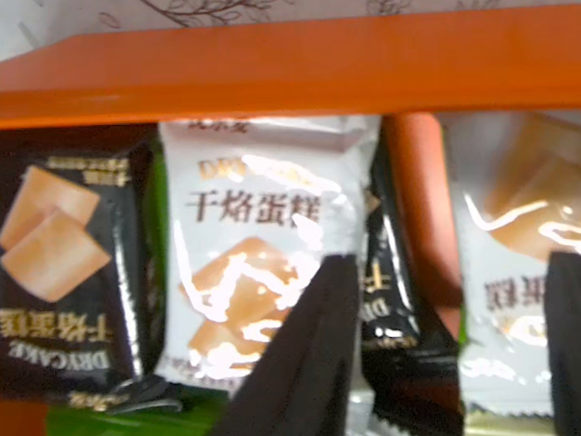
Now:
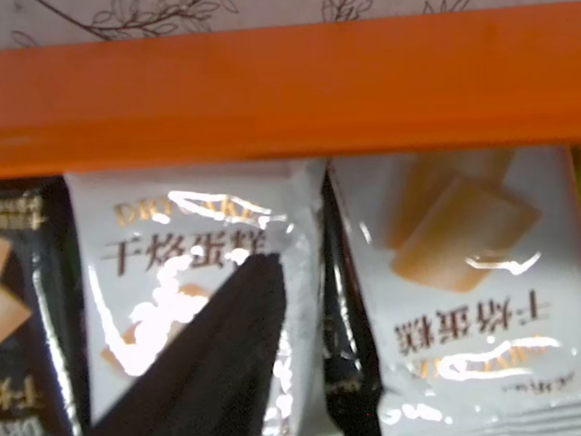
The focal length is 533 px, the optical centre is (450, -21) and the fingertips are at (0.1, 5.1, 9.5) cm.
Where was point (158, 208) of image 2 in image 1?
[233, 168]
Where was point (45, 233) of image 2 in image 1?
[128, 190]
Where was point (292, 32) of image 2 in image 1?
[341, 22]
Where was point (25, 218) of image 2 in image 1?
[113, 176]
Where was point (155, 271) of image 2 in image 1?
[227, 222]
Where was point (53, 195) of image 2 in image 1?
[140, 155]
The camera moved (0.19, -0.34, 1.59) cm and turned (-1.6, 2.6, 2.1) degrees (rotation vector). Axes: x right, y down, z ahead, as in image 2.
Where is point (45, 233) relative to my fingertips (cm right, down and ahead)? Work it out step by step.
Match in image 1: (128, 190)
Lens distortion: small
With the camera's turn undone = (128, 190) rotated by (1.6, -2.6, -2.1) degrees = (106, 191)
Disparity in x = 106 - 45 = 61 px
Pixels from centre = 106 - 450 = -344 px
Depth = (focal length * move right - pixels from centre * move ahead) / disparity = (533 * 0.19 - (-344) * 1.59) / 61 = (101.27 - (-546.96)) / 61 = 648.23 / 61 = 10.6 cm
Right of the camera: about -8.1 cm
Down from the camera: about 4.7 cm
From the fingertips = (right, down, depth) - fingertips = (-8.1, 4.7, 10.6) - (0.1, 5.1, 9.5) = (-8.2, -0.4, 1.1) cm
Between the fingers? no
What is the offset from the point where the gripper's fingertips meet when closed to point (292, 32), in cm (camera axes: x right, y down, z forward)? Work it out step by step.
Match in image 1: (341, 22)
Lens distortion: small
With the camera's turn undone = (341, 22) rotated by (1.6, -2.6, -2.1) degrees = (317, 12)
Disparity in x = 317 - 292 = 25 px
Pixels from centre = 317 - 450 = -133 px
Depth = (focal length * move right - pixels from centre * move ahead) / disparity = (533 * 0.19 - (-133) * 1.59) / 25 = (101.27 - (-211.47)) / 25 = 312.74 / 25 = 12.5 cm
Right of the camera = (x - centre x) * depth / focal length = (292 - 450) * 12.5 / 533 = -3.7 cm
Down from the camera = (y - centre y) * depth / focal length = (32 - (-21)) * 12.5 / 533 = 1.2 cm
From the fingertips = (right, down, depth) - fingertips = (-3.7, 1.2, 12.5) - (0.1, 5.1, 9.5) = (-3.8, -3.9, 3.0) cm
Between the fingers? no
